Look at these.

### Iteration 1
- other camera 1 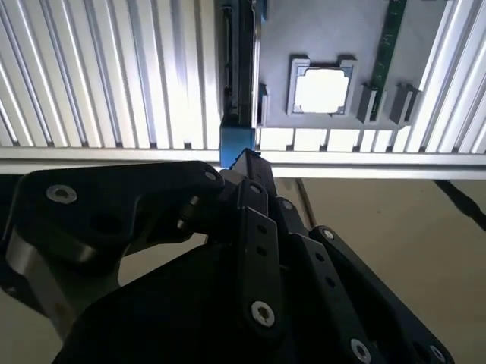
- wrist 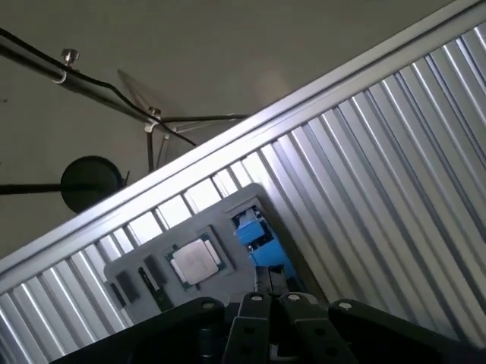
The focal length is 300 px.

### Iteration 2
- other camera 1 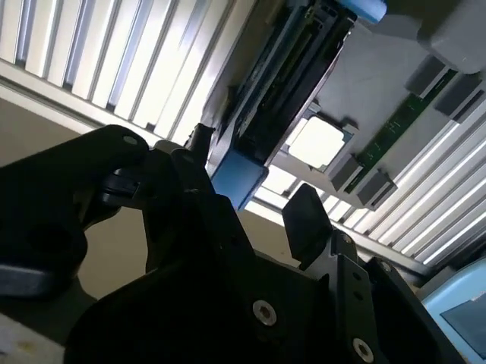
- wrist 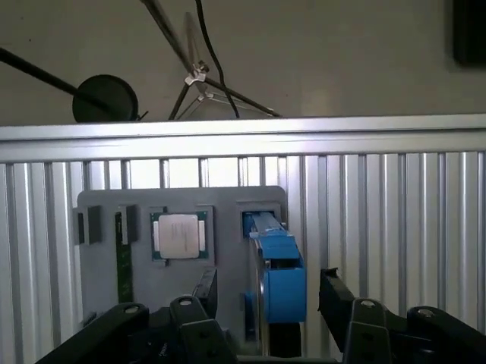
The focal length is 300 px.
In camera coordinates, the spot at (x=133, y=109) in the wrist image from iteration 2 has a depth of 108.2 centimeters.
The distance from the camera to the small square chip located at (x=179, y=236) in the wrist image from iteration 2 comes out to 28.2 centimeters.
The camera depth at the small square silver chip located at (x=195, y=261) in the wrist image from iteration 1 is 32.7 centimeters.
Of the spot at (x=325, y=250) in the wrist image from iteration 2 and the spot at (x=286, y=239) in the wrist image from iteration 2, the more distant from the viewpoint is the spot at (x=325, y=250) in the wrist image from iteration 2.
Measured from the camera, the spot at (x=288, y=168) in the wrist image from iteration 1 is 34.7 centimeters away.
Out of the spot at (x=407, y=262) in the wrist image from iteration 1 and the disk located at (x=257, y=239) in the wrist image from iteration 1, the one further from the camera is the spot at (x=407, y=262) in the wrist image from iteration 1.
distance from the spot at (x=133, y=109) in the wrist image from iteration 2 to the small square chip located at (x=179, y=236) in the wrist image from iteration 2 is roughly 92.6 centimeters
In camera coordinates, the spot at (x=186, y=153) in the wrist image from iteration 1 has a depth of 34.9 centimeters.
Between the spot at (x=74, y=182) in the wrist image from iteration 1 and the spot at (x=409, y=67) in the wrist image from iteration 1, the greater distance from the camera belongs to the spot at (x=74, y=182) in the wrist image from iteration 1.
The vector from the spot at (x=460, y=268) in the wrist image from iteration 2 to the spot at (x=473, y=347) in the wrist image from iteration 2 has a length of 27.0 centimeters.
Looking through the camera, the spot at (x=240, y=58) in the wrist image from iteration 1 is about 115.2 centimeters away.
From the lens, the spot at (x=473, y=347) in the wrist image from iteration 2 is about 8.5 centimeters away.
